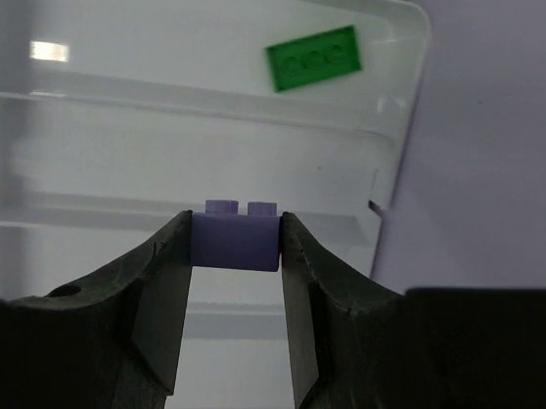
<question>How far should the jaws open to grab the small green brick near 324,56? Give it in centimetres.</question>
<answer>3.1 centimetres.</answer>
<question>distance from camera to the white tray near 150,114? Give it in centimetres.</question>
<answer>26.5 centimetres.</answer>
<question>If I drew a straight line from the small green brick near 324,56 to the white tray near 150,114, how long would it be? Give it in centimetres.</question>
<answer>12.7 centimetres.</answer>
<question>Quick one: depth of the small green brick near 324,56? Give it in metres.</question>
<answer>0.266 metres.</answer>
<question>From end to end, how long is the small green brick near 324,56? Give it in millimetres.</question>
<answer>62 millimetres.</answer>
